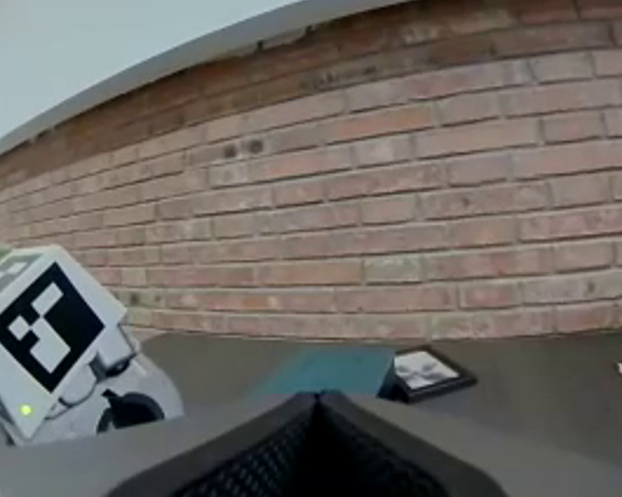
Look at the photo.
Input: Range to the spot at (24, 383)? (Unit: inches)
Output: ~5.5 in
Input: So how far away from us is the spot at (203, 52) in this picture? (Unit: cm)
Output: ~69.9 cm
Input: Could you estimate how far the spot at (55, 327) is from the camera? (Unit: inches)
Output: ~6.4 in
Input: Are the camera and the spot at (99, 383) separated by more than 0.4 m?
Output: no
